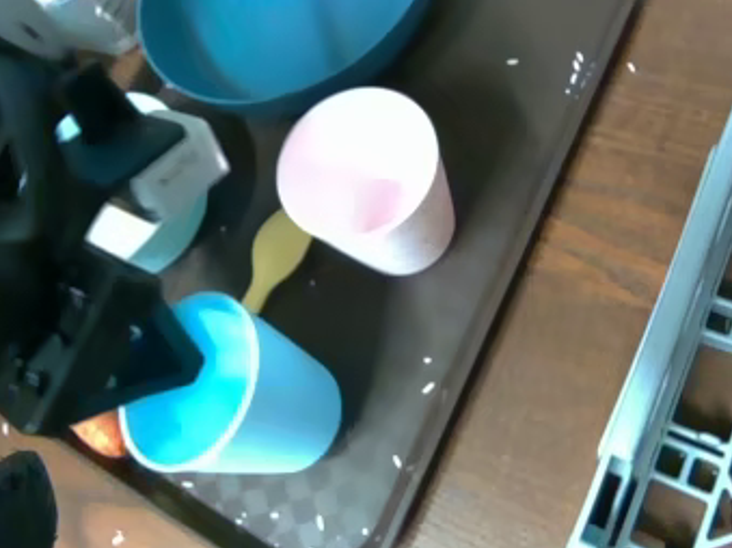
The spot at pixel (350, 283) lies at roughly 0.390 meters from the camera.
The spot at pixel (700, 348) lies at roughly 0.315 meters from the camera.
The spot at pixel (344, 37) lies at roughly 0.443 meters from the camera.
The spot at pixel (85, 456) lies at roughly 0.408 meters from the camera.
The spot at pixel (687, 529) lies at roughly 0.295 meters from the camera.
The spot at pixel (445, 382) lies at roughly 0.355 meters from the camera.
